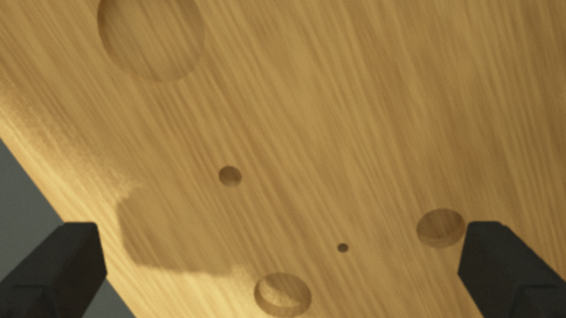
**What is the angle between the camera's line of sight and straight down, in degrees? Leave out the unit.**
24

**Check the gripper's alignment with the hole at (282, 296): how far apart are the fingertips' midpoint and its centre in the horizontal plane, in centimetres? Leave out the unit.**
4.1

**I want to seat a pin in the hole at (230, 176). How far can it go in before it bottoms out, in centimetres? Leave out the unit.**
0.4

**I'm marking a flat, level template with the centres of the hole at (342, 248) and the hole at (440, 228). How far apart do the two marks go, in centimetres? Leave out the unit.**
3.4

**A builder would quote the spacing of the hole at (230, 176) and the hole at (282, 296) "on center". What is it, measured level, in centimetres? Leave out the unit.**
5.3

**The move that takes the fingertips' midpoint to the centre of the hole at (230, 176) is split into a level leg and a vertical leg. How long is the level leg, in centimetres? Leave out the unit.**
2.3

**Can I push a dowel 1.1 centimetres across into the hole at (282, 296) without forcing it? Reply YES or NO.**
YES

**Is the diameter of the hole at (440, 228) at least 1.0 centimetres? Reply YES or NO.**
YES

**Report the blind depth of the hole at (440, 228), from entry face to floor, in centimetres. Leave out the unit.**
0.6

